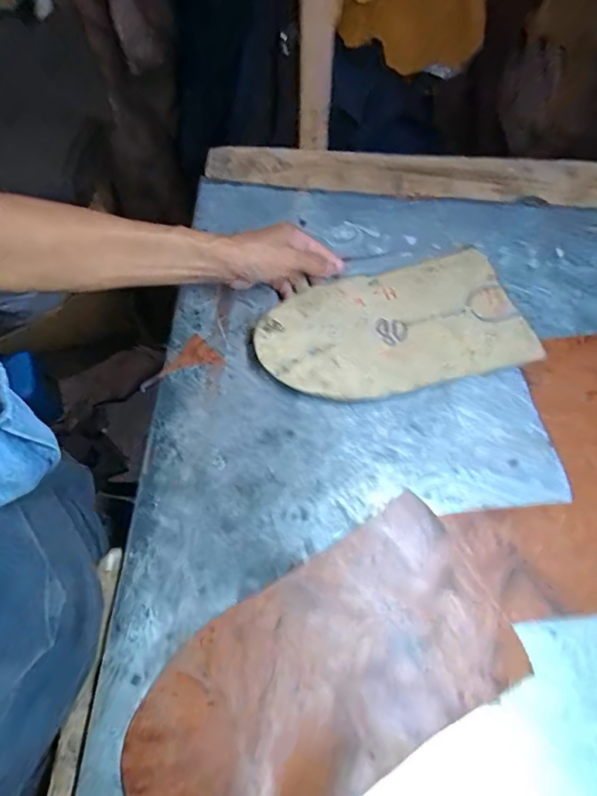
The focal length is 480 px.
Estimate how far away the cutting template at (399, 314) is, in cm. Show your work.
Edges: (259, 364), (513, 303)
Real size ≈ 28.3 cm
Size in pixels = √((513 - 259)² + (364 - 303)²) = 261 px
Distance from the camera = focal length · real size / size in pixels = 480 · 28.3 / 261 = 52.0 cm
